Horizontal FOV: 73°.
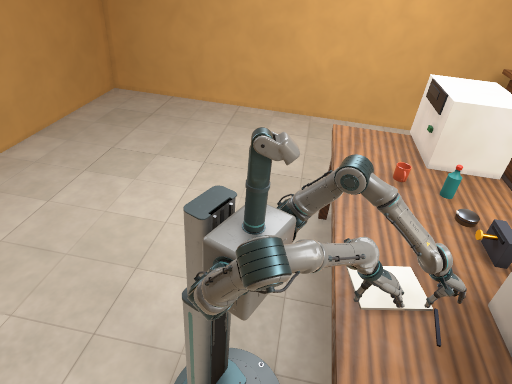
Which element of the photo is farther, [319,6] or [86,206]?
[319,6]

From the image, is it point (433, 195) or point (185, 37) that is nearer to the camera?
point (433, 195)

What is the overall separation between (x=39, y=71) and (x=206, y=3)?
2.079 metres

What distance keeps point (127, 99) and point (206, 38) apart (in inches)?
53.91

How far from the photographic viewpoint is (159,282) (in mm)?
2228

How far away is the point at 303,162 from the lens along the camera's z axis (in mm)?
3709

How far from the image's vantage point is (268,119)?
4.614 m

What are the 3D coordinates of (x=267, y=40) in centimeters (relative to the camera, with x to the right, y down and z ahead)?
(14.6, -192.0, 440.2)

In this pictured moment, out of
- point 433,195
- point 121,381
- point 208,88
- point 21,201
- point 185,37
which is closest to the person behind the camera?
point 121,381

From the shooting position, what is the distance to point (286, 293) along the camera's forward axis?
223.8cm

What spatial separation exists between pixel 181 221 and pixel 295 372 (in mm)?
1415

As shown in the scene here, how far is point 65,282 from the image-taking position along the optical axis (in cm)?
216.9

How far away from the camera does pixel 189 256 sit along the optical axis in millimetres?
1092

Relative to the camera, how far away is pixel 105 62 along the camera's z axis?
4.809m

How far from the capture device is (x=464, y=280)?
1.353m

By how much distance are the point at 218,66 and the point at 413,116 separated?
8.801 feet

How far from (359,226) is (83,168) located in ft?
8.899

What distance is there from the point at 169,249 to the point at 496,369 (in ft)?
6.448

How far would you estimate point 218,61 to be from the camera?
15.275 ft

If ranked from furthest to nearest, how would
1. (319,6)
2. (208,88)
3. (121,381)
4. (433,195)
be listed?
(208,88), (319,6), (433,195), (121,381)

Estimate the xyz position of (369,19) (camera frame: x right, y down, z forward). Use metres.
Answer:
(1.332, -2.025, 4.076)

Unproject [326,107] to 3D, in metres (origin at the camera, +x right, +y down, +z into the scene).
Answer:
(0.961, -1.151, 4.732)

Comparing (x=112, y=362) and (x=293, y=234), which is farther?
(x=112, y=362)
